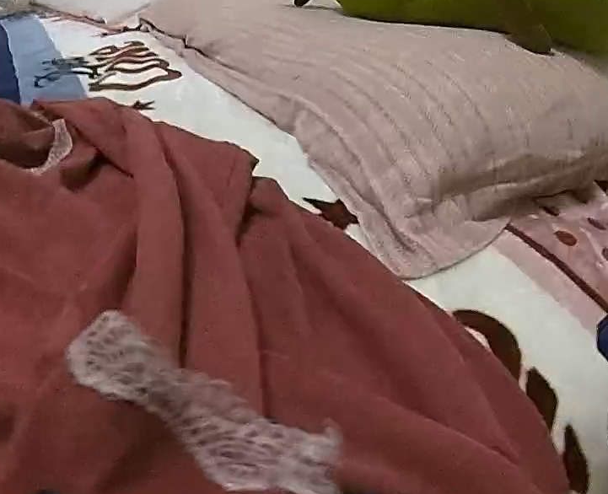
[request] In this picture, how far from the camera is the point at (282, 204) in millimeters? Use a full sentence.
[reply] The point at (282, 204) lies at roughly 285 mm from the camera.
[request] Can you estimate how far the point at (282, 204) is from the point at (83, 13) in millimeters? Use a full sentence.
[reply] Going straight from the point at (83, 13) to the point at (282, 204) covers 805 mm.
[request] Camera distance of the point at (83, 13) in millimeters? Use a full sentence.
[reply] The range from the camera to the point at (83, 13) is 849 mm.
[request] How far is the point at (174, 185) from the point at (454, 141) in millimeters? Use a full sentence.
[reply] The straight-line distance between the point at (174, 185) and the point at (454, 141) is 172 mm.
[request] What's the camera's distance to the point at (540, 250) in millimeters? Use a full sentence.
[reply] The depth of the point at (540, 250) is 308 mm.
